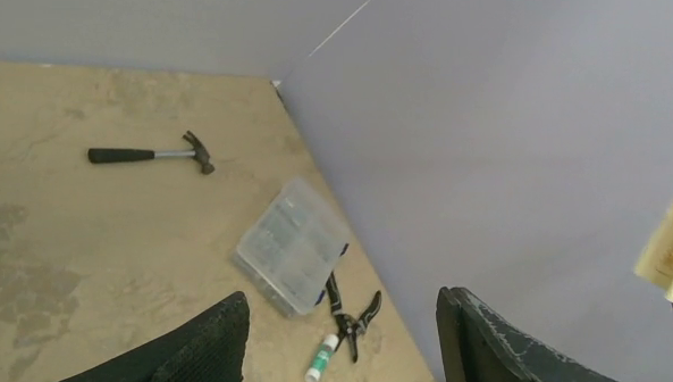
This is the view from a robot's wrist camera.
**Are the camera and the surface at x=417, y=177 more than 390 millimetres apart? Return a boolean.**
True

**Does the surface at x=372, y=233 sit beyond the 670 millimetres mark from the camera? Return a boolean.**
True

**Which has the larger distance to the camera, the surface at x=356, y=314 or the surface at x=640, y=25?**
The surface at x=356, y=314.

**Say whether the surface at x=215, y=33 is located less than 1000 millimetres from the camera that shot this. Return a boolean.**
True

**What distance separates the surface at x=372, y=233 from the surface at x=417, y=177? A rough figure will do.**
143 millimetres.

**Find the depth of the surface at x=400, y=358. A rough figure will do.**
824 millimetres.

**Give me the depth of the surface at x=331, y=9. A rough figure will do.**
850 millimetres.

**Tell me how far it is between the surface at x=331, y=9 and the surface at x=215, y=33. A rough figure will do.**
214 millimetres.

